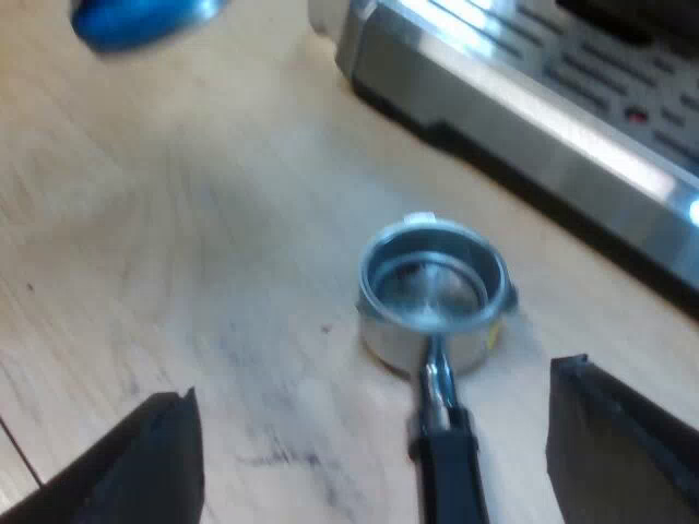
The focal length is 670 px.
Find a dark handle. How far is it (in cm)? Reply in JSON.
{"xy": [445, 455], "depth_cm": 23.1}
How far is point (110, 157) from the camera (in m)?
0.35
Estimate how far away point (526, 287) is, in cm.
30.8
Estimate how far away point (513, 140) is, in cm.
31.2
